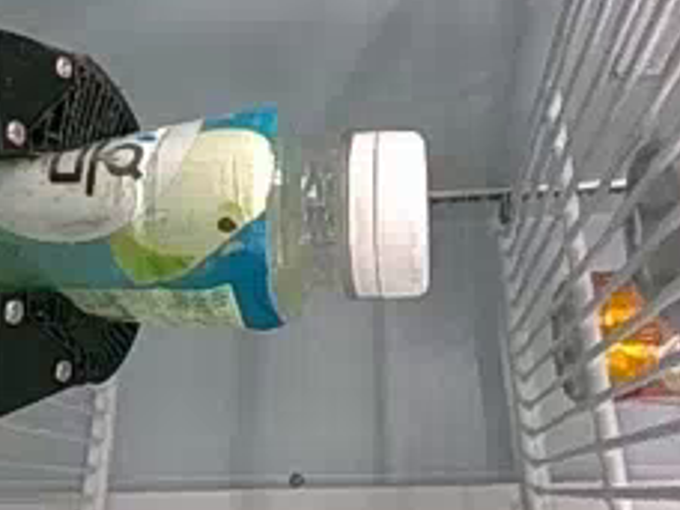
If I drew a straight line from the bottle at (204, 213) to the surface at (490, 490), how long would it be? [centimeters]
33.5
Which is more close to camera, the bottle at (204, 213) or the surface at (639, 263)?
bottle at (204, 213)
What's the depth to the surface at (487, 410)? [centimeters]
44.9
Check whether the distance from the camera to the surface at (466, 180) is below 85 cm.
yep
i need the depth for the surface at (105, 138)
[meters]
0.170
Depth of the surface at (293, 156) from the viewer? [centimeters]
15.3
